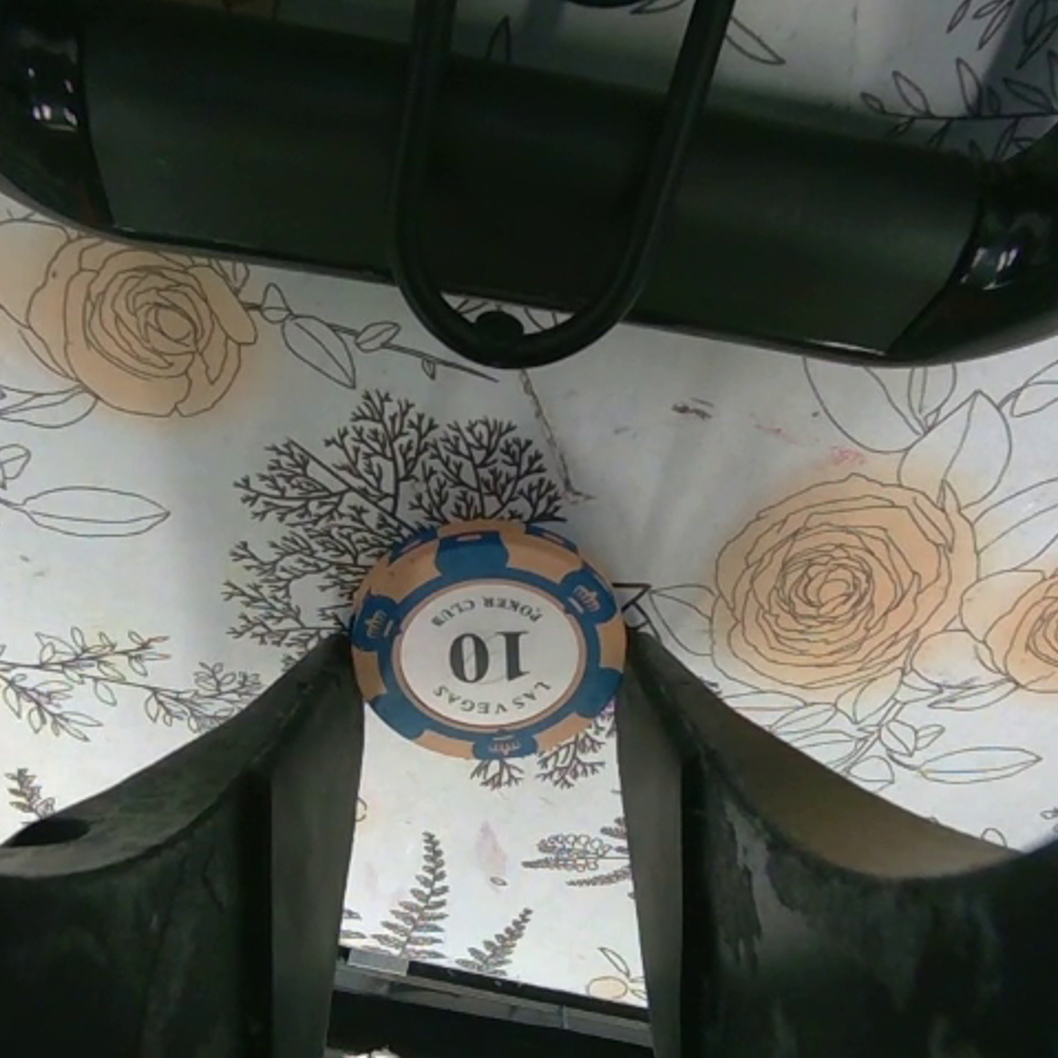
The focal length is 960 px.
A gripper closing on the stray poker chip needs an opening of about four centimetres.
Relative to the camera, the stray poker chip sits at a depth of fourteen centimetres.
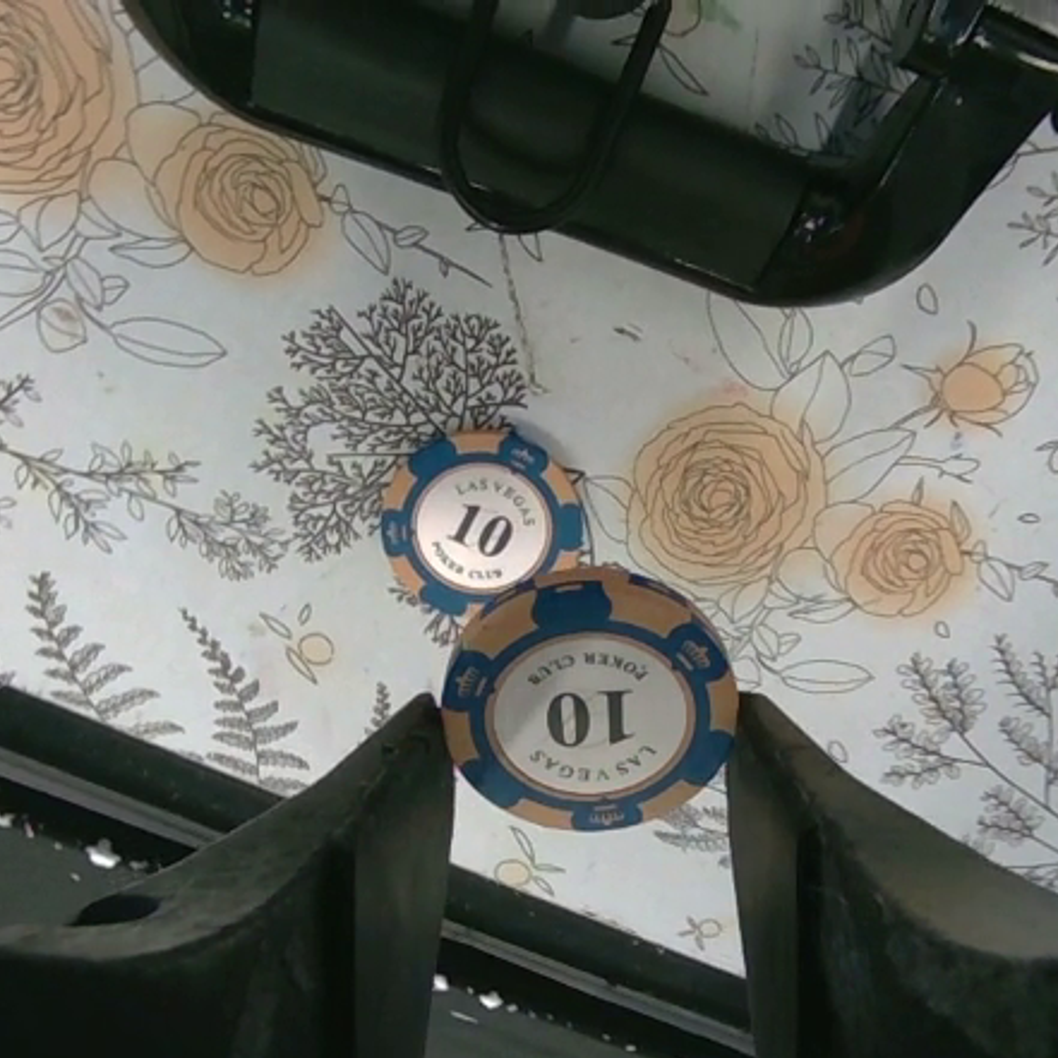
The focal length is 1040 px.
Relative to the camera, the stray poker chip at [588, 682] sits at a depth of thirteen centimetres.
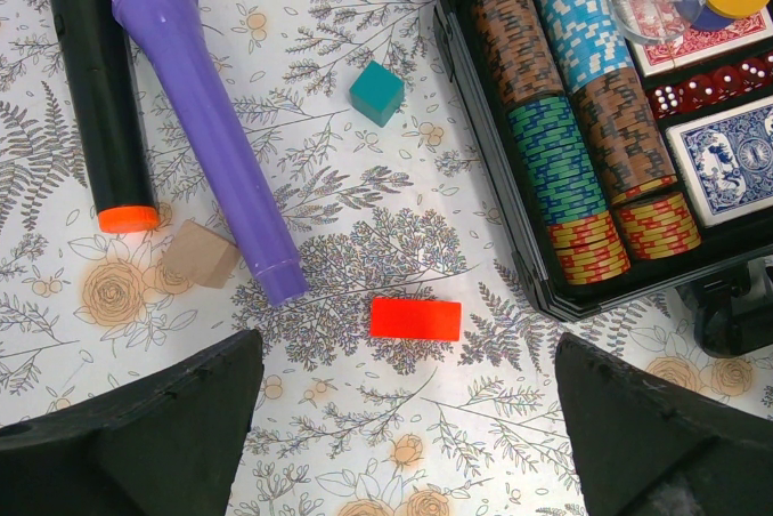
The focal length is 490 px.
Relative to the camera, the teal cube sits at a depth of thirty centimetres.
